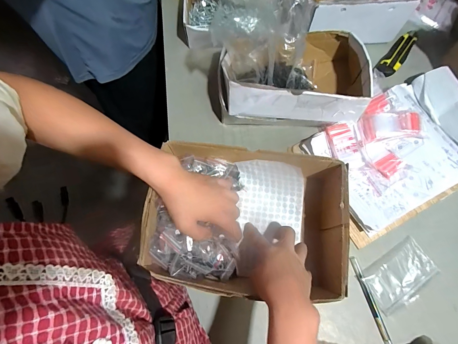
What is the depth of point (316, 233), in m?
0.38
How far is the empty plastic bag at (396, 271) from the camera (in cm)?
44.7
